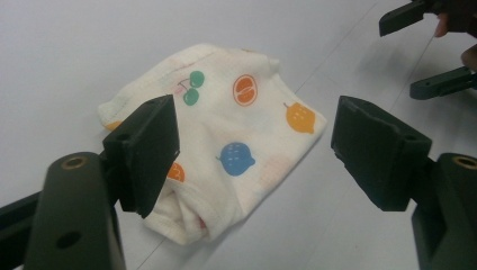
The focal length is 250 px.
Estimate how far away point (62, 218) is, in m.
0.055
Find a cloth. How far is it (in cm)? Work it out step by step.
Pixel: (251, 128)
Endpoints: (160, 63), (258, 204)
Size in pixels = √((258 − 160)² + (204 − 63)²) = 172 px
Actual size ≈ 13.5 cm
Distance from the camera = focal length × actual size ÷ size in pixels = 250 × 13.5 ÷ 172 = 19.6 cm
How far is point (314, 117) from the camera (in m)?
0.219
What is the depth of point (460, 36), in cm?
35.7
